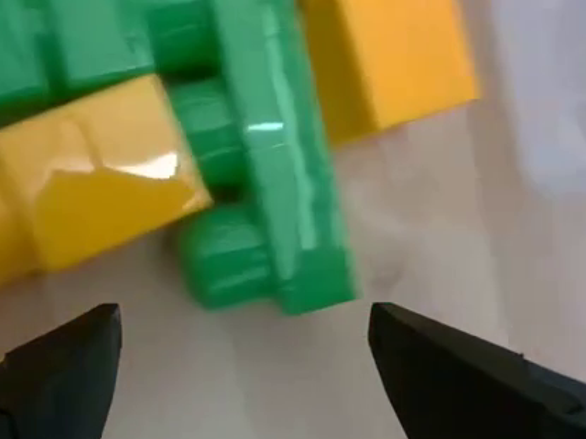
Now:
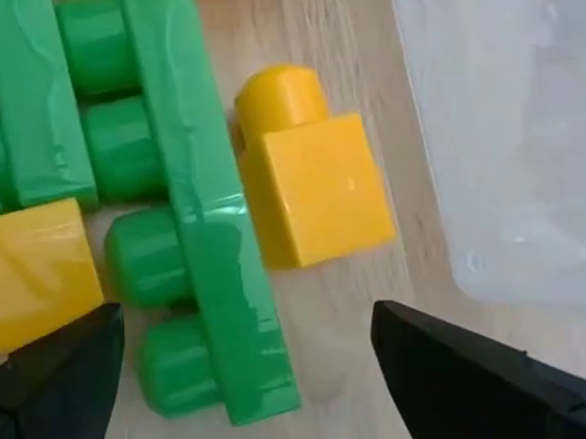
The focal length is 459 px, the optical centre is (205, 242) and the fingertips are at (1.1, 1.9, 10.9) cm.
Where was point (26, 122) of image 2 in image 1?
out of view
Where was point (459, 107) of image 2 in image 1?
out of view
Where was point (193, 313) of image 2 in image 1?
[246, 199]
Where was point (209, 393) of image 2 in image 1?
[259, 280]
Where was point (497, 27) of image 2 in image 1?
out of view
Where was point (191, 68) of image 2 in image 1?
out of view
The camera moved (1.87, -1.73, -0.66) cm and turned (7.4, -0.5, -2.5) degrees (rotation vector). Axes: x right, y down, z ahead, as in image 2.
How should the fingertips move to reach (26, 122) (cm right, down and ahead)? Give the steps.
In image 1: out of view, so can't triangulate
Depth by eye ~ 11.4 cm
Right of the camera = (x - centre x) * depth / focal length = (26 - 205) * 11.4 / 459 = -4.4 cm
Down from the camera = (y - centre y) * depth / focal length = (122 - 242) * 11.4 / 459 = -3.0 cm
Offset = (right, down, depth) - fingertips = (-4.4, -3.0, 11.4) - (1.1, 1.9, 10.9) = (-5.5, -4.9, 0.5) cm
Between the fingers? no
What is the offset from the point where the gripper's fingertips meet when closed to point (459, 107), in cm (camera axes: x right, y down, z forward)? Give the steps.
In image 1: out of view, so can't triangulate
Depth by eye ~ 17.5 cm
Right of the camera = (x - centre x) * depth / focal length = (459 - 205) * 17.5 / 459 = 9.7 cm
Down from the camera = (y - centre y) * depth / focal length = (107 - 242) * 17.5 / 459 = -5.1 cm
Offset = (right, down, depth) - fingertips = (9.7, -5.1, 17.5) - (1.1, 1.9, 10.9) = (8.6, -7.0, 6.6) cm
Between the fingers? no
